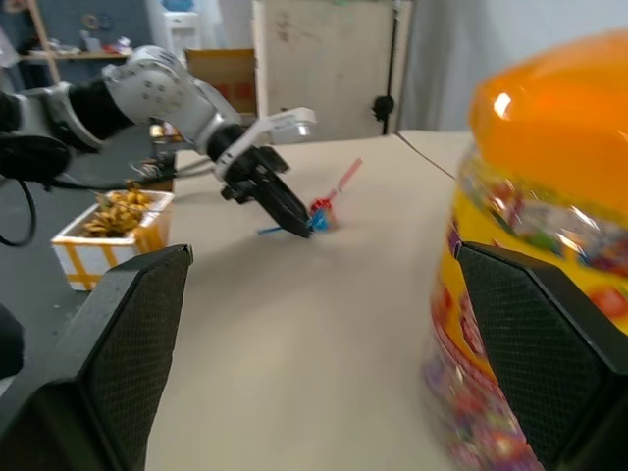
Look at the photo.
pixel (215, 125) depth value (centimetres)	39.5
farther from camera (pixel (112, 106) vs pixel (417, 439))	pixel (112, 106)
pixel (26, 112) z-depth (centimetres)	34.8
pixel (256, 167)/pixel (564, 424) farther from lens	pixel (256, 167)
